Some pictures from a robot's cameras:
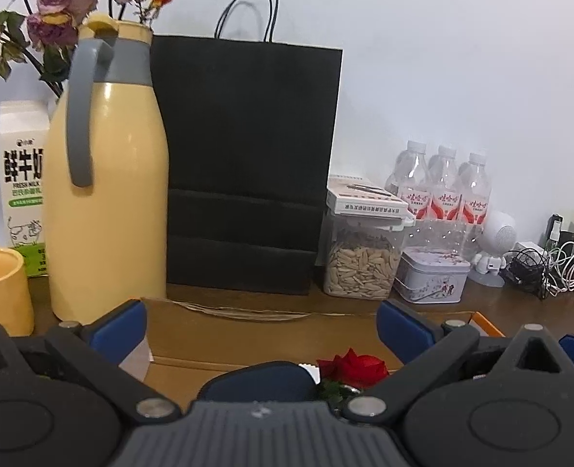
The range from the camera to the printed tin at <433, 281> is 491 mm.
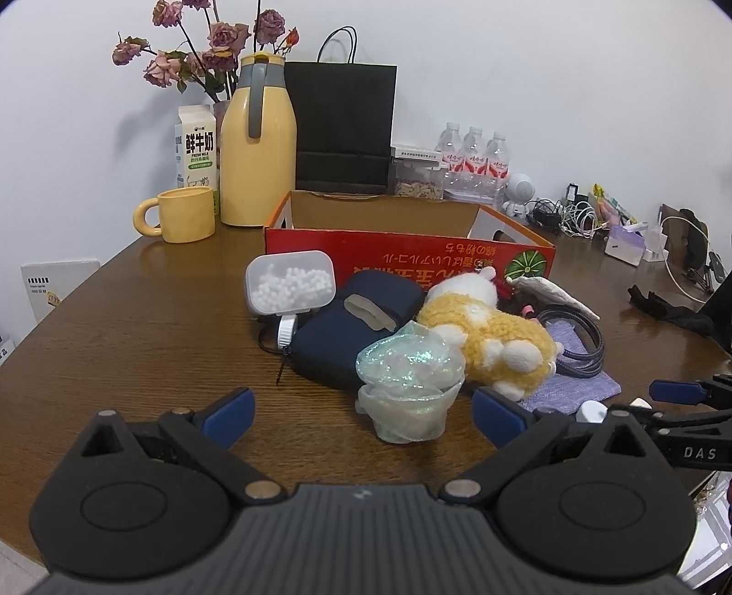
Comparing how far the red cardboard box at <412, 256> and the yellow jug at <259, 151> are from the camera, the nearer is the red cardboard box.
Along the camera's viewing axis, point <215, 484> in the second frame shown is 57 mm out.
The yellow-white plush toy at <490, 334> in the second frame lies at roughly 206 mm from the camera.
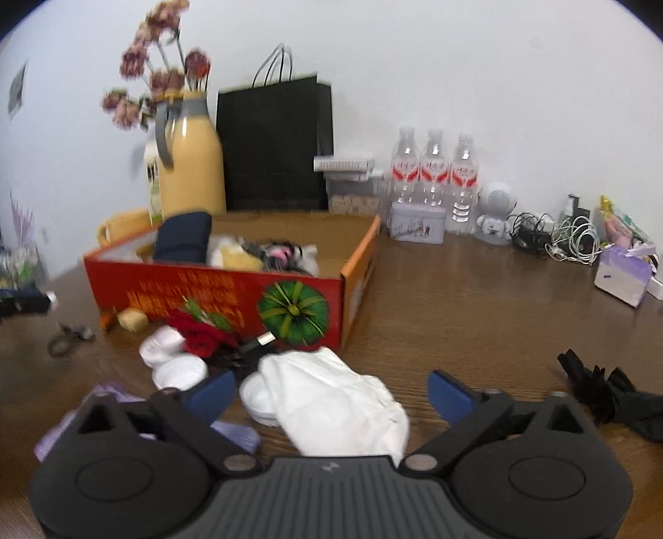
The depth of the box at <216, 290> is 242 mm.
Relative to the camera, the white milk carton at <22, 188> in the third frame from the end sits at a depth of 354 mm.
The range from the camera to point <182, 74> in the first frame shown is 407 mm.
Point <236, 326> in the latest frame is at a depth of 255 mm.
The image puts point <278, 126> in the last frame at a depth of 547 mm.
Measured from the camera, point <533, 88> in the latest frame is 449 mm away.
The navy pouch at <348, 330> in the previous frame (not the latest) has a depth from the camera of 245 mm.
